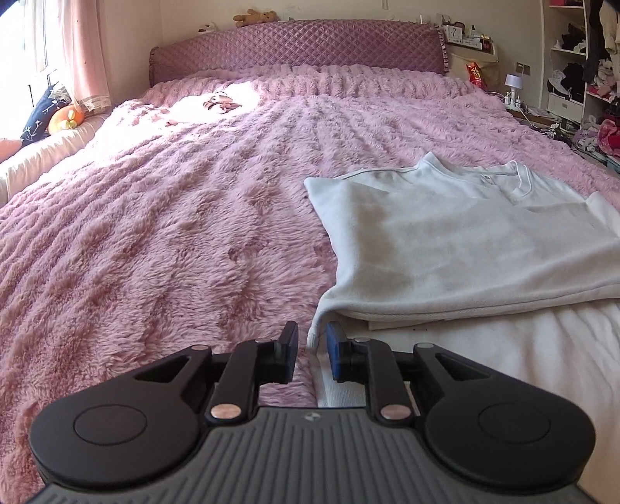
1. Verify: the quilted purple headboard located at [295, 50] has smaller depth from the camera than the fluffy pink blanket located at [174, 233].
no
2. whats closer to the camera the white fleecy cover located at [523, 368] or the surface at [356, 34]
the white fleecy cover located at [523, 368]
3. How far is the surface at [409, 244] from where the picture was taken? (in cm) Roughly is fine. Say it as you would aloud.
twenty-four centimetres
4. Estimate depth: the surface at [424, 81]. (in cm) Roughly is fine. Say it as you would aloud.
one hundred twenty-four centimetres
